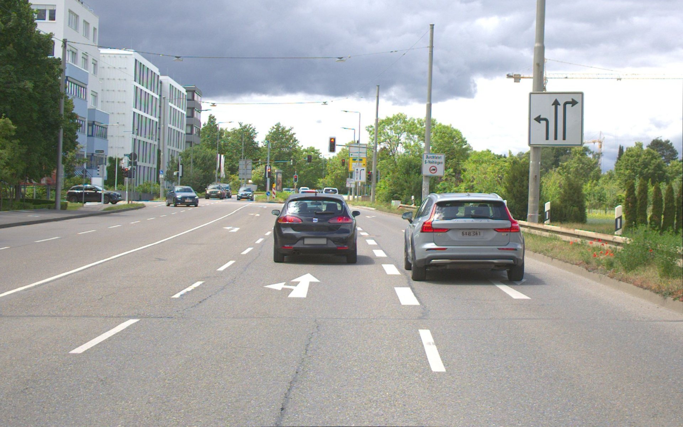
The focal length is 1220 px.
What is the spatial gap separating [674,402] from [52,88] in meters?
57.0

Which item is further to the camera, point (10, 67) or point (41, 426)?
point (10, 67)

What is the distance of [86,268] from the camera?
2245 cm

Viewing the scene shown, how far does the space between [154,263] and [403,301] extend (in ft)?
27.1

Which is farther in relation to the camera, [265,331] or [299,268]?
[299,268]

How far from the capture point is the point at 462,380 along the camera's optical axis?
9.84 meters

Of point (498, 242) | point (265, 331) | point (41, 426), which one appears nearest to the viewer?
point (41, 426)

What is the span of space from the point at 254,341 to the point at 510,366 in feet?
9.19

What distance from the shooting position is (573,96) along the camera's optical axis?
33.5 m

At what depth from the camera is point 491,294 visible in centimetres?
1796

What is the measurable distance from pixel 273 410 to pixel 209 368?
1.81m

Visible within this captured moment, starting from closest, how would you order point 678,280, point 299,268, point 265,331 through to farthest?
point 265,331
point 678,280
point 299,268

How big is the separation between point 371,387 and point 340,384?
11.6 inches

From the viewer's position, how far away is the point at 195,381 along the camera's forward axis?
9613 mm

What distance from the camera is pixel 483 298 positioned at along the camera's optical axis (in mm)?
17328

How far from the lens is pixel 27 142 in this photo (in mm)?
59823

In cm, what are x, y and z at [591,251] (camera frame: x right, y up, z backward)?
(496, -83, -2398)

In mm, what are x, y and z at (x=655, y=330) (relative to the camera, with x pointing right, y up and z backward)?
(3493, -1327, -13442)

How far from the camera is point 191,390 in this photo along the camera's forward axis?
9.23 m

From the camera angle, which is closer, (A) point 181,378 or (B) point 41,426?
(B) point 41,426

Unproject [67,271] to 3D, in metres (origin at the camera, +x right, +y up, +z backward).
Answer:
(-4.87, -1.11, -21.87)

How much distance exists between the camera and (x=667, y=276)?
17987 mm

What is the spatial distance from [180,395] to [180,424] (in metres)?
1.02
